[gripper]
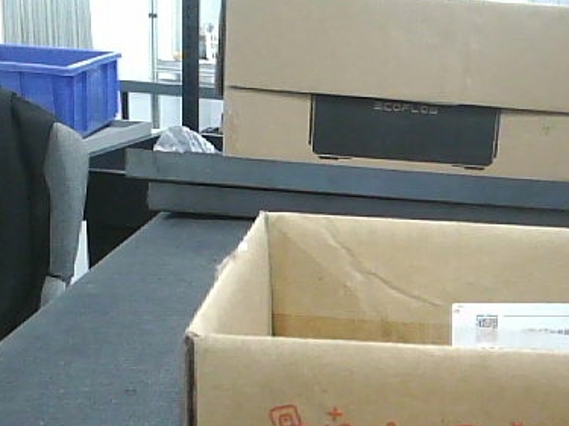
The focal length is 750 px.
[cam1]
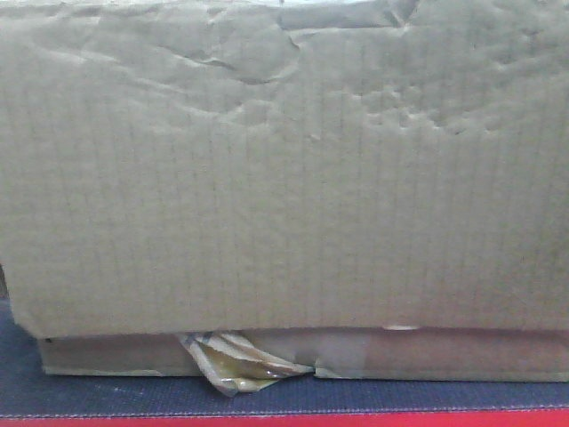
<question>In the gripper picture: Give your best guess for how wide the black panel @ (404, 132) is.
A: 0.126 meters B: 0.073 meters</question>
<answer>B</answer>
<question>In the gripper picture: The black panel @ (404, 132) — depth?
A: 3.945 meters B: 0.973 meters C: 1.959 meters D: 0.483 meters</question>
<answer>B</answer>
